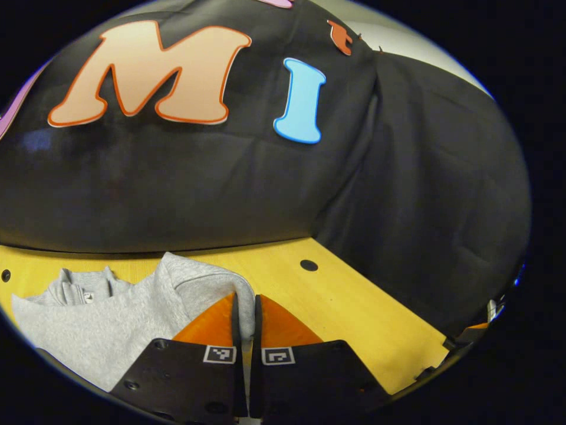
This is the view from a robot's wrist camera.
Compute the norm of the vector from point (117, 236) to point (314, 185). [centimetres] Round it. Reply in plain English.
Roughly 48 cm in a straight line.
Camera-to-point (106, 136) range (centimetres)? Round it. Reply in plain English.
About 17 cm from the camera.
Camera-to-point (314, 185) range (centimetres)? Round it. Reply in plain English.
Around 50 cm.
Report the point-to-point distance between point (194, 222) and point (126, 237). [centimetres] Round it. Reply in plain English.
roughly 14 cm
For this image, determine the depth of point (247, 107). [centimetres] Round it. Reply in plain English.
Around 31 cm.
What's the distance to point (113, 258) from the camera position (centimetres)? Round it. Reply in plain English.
Maybe 27 cm.
